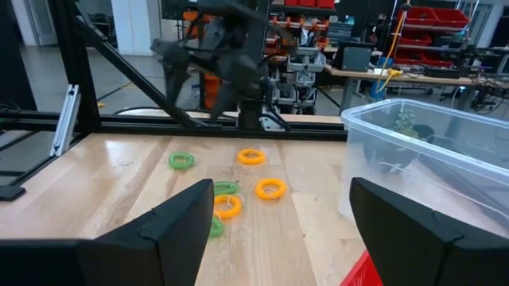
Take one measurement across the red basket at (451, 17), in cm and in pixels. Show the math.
Real size ≈ 41.4 cm
Opposite edges: (437, 16), (467, 19)
Size in the image = √((467 - 437)² + (19 - 16)²) = 30 px
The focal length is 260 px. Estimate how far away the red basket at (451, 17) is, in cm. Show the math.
Depth = focal length × real size / size in the image = 260 × 41.4 / 30 = 358.8 cm
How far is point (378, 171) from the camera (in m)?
0.305
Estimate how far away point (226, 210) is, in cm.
37.2
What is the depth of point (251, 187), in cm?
42.6
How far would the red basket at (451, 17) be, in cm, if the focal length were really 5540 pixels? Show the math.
Depth = focal length × real size / size in the image = 5540 × 41.4 / 30 = 7645.2 cm
